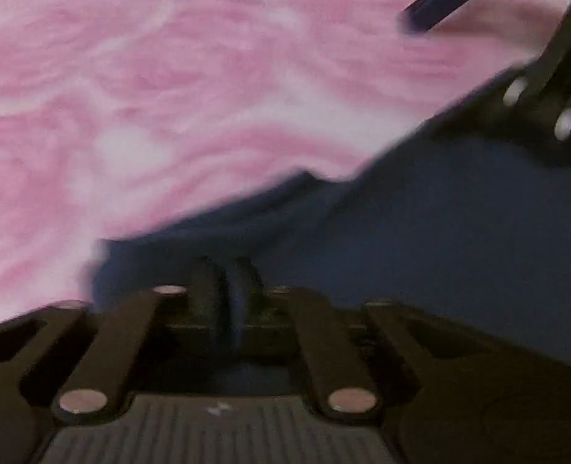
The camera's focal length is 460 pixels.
closer to camera: point (185, 98) or point (90, 22)? point (185, 98)
Along the viewing direction, how far away is point (396, 137)? about 20 centimetres
I'd like to know the distance between point (396, 137) and point (341, 357). about 15 centimetres
What depth does the camera see point (262, 61) at? about 23 centimetres
please estimate depth for point (191, 409) about 6 centimetres
Checking: how far is point (60, 132) from my camera right now? about 23 centimetres
I'd like the distance from the camera to point (341, 357). about 8 centimetres
